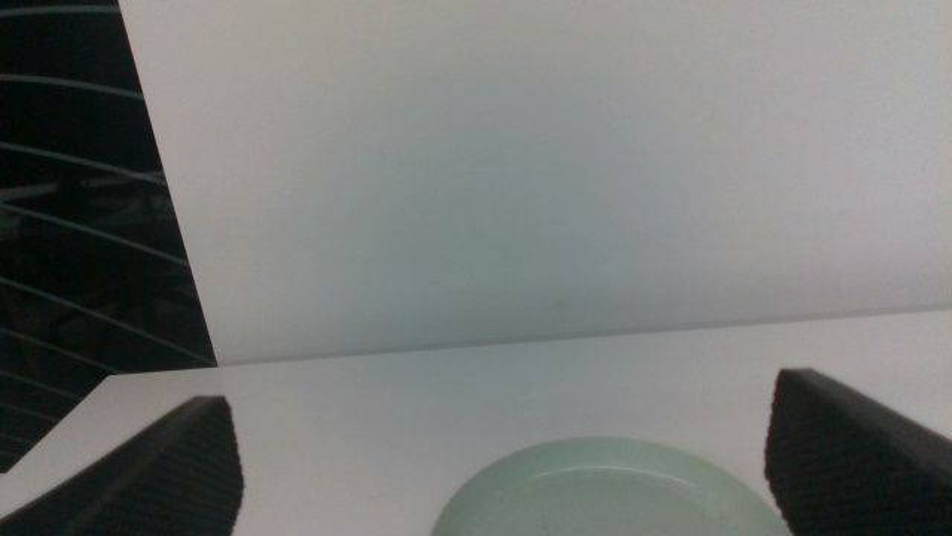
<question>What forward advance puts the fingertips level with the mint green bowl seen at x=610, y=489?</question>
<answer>22 cm</answer>
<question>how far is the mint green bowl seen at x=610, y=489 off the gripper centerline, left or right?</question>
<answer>8 cm right</answer>
